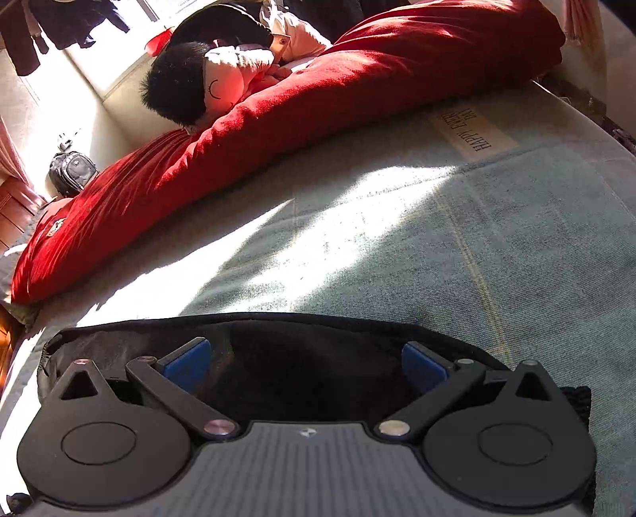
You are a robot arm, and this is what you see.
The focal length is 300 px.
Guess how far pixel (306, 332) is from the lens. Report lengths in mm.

223 millimetres

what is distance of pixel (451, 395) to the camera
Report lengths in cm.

6.8 centimetres

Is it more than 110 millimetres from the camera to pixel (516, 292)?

Yep

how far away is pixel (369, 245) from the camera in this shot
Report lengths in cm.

27.0 centimetres

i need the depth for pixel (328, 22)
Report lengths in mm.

796 millimetres

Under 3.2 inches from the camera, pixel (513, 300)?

Nope

